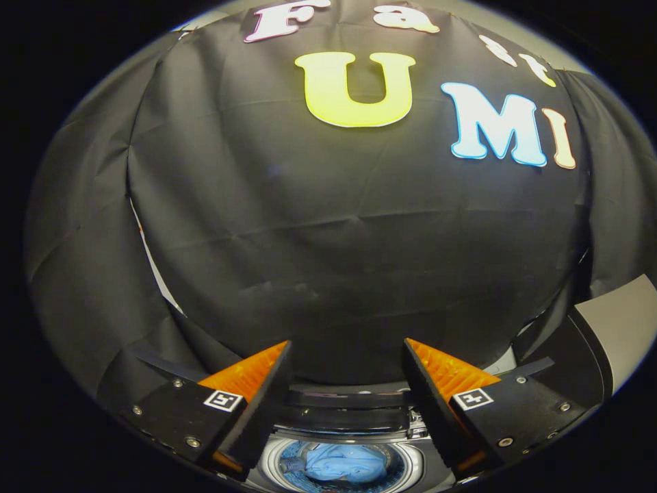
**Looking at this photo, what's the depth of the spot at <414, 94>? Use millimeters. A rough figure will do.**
427 mm.

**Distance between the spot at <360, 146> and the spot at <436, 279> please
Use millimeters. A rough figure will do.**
485 mm.

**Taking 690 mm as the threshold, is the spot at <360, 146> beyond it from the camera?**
Nope.

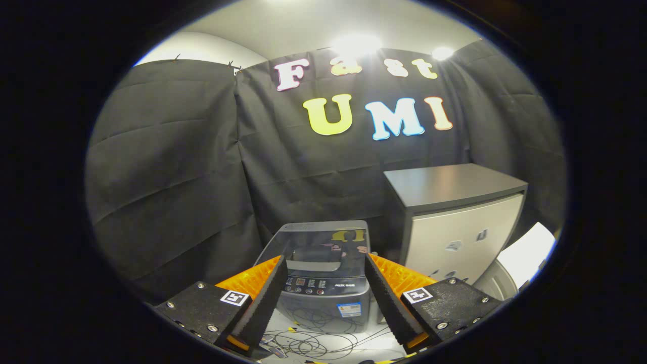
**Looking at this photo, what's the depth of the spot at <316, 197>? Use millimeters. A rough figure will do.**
1079 mm.

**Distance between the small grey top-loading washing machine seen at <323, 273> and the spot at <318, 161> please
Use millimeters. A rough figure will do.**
782 mm.

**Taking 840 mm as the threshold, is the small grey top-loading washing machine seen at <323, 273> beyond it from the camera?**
Nope.

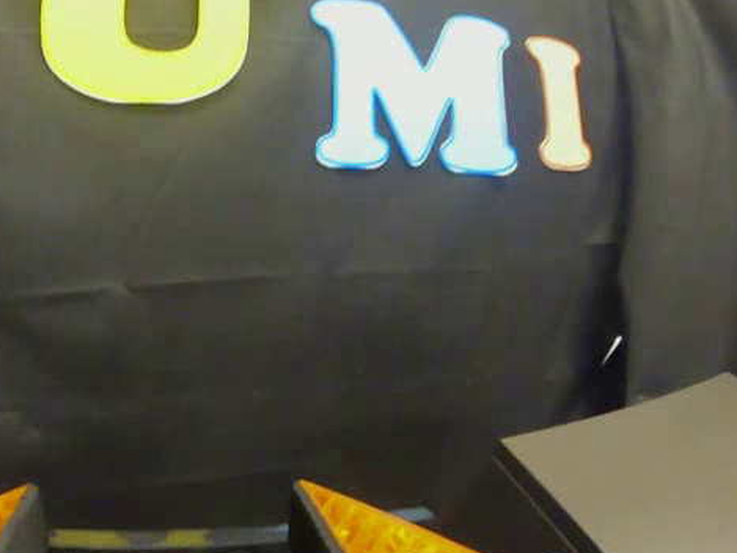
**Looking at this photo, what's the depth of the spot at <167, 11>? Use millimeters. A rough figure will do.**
557 mm.

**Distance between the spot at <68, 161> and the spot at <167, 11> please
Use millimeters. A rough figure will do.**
269 mm.

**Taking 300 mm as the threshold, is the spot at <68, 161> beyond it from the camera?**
Yep.

